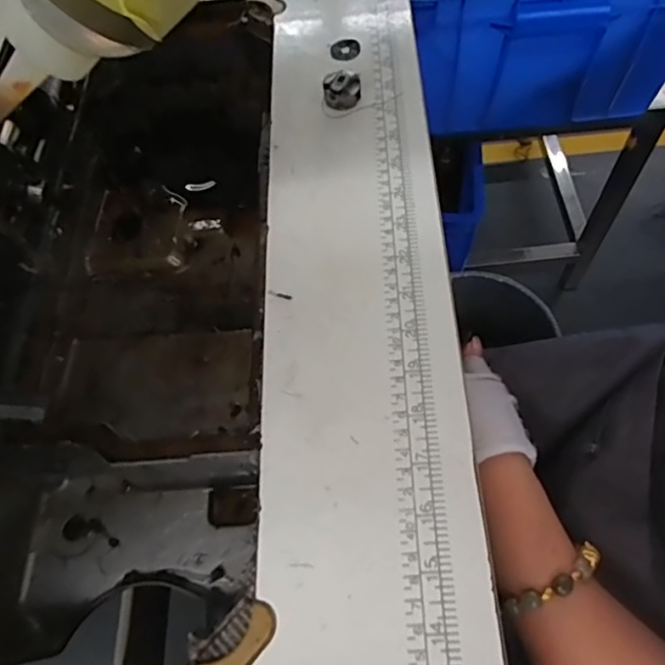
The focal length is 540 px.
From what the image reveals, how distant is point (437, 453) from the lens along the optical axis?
0.907 ft

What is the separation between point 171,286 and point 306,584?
26.8 centimetres

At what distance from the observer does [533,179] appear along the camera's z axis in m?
1.245

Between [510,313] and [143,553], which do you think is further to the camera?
[510,313]

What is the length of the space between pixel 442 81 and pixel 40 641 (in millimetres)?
652

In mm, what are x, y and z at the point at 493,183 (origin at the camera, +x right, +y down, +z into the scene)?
(380, -349, 1255)

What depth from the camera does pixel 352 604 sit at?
25.0cm

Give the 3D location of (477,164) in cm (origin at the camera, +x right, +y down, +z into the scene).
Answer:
(23.7, -27.3, 87.0)

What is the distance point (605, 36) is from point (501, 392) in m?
0.478

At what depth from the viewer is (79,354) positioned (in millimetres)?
416

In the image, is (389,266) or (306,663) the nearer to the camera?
(306,663)

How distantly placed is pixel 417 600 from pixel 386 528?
0.112 feet

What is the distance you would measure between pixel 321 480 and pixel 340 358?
68 millimetres

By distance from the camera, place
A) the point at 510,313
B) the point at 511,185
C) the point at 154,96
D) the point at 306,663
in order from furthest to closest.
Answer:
the point at 511,185 > the point at 510,313 > the point at 154,96 > the point at 306,663

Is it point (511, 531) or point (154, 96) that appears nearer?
point (511, 531)

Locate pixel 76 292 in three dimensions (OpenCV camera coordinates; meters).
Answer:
(-0.201, -0.031, 0.441)

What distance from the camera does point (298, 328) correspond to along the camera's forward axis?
0.318 m

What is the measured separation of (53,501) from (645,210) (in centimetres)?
123.4

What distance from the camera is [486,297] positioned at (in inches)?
33.48

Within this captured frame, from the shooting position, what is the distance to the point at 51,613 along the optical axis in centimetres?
35.8

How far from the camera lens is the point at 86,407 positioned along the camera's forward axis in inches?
15.30

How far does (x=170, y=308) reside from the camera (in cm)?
43.1

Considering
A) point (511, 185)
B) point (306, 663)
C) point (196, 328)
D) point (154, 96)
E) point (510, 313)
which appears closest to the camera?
point (306, 663)
